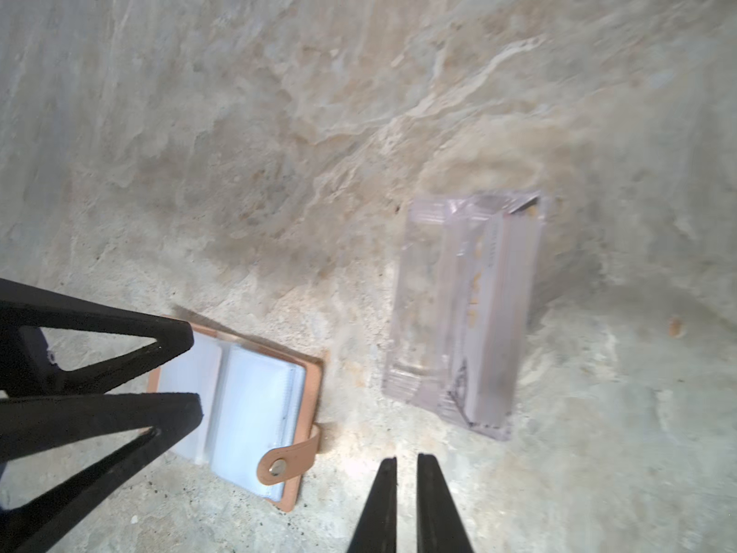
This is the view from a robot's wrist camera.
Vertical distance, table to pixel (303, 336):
0.0 inches
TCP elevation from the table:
4.5 inches
